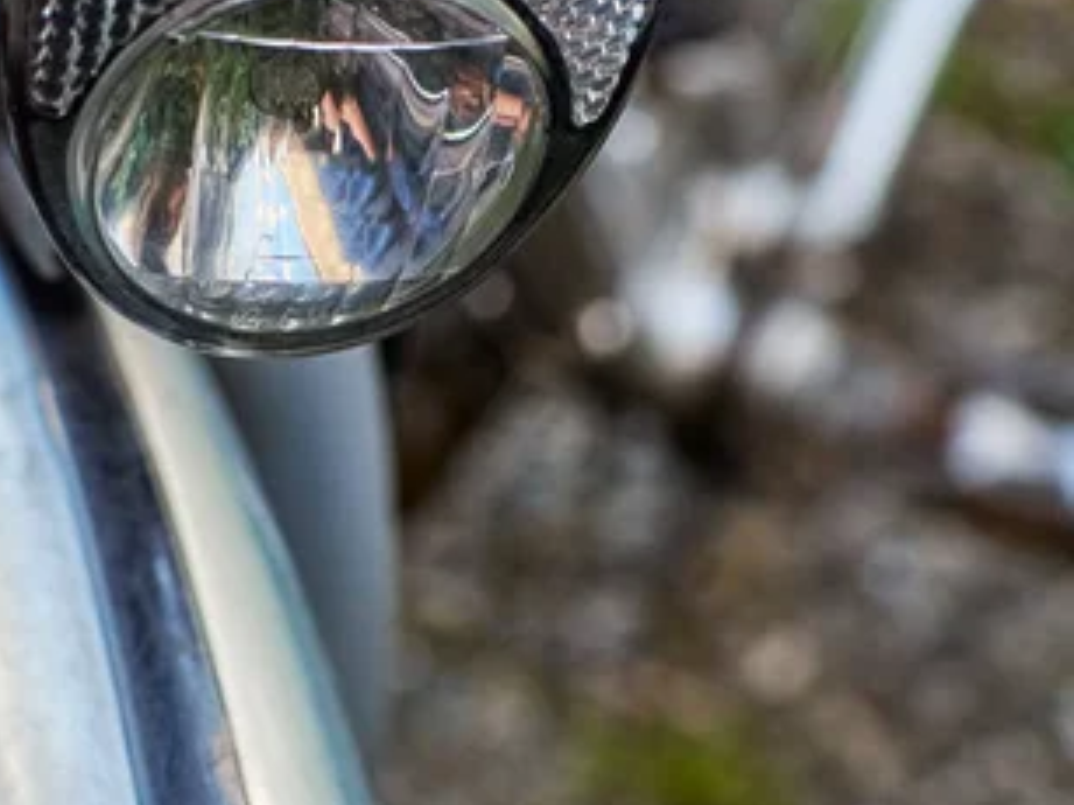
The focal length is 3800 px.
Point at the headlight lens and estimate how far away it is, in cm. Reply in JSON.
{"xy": [313, 152], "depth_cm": 44.0}
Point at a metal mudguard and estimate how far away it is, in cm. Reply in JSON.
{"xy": [117, 789], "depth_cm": 47.4}
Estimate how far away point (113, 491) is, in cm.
51.1
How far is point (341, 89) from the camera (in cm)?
43.5
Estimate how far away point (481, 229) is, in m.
0.45
